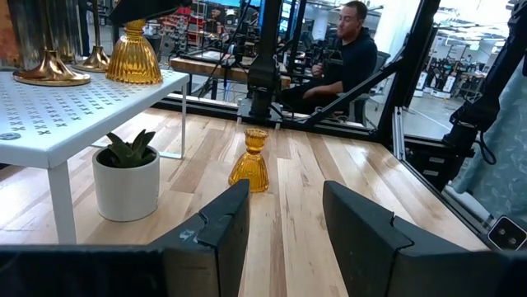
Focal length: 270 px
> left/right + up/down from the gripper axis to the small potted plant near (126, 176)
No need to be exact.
Go 17 cm left and 8 cm down.
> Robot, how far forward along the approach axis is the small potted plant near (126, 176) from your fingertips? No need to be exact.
19 cm more.
